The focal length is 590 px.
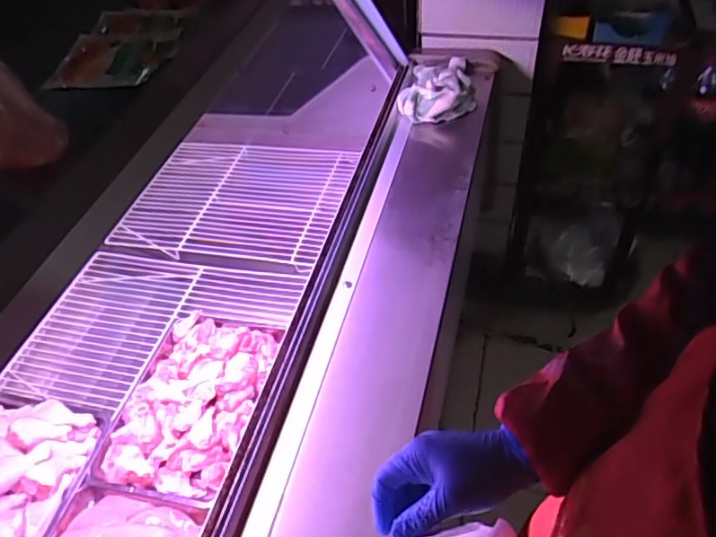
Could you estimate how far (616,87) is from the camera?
1.614m

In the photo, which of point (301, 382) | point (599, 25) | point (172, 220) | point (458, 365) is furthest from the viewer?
point (458, 365)

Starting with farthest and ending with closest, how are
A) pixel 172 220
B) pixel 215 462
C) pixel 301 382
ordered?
pixel 172 220 → pixel 215 462 → pixel 301 382

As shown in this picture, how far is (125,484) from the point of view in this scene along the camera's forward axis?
1003 mm

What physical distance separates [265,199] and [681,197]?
129.7 cm

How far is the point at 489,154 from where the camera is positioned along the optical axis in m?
1.577

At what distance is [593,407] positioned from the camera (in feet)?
1.560

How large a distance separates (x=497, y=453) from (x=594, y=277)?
1546 millimetres

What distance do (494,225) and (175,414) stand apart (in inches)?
42.79

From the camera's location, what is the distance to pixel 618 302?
1917 mm

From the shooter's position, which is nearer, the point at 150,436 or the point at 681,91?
the point at 150,436

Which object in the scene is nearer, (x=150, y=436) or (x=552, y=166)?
(x=150, y=436)

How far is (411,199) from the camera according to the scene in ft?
3.687

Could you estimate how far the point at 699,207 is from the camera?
1882mm

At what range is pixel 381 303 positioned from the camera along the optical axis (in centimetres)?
93.7

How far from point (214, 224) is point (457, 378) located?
2.825ft

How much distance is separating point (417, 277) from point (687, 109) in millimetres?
1243

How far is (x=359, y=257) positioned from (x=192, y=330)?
1.466 ft

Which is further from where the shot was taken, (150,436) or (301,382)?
(150,436)

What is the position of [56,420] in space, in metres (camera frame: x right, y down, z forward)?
(-0.555, 0.280, 1.083)

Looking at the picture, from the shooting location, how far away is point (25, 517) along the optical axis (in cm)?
98.9

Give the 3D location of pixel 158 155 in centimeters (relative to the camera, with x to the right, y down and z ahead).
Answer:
(-27.3, -15.4, 80.5)

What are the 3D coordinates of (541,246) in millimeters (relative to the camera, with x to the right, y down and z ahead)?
(575, -69, 1847)
